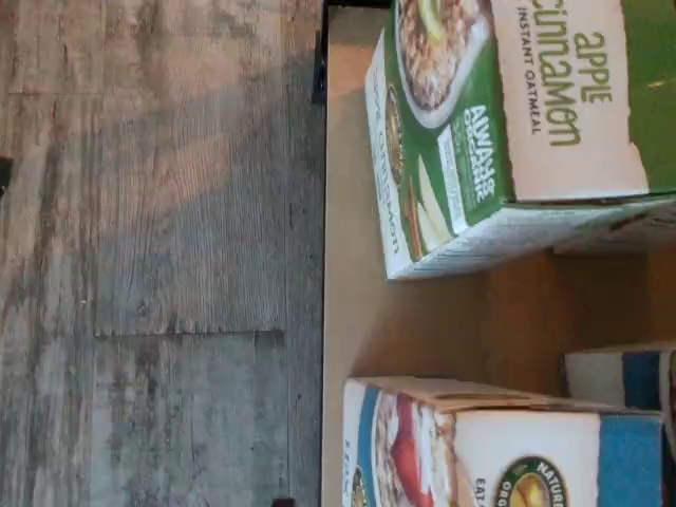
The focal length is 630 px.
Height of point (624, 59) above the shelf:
0.202 m
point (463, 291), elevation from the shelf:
0.000 m
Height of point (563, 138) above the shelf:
0.202 m
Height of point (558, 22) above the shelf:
0.203 m
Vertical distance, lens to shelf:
0.380 m
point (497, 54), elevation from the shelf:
0.204 m
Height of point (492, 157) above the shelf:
0.201 m
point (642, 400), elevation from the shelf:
0.093 m
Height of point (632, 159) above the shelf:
0.202 m
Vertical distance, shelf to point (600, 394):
0.051 m
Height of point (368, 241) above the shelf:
0.000 m
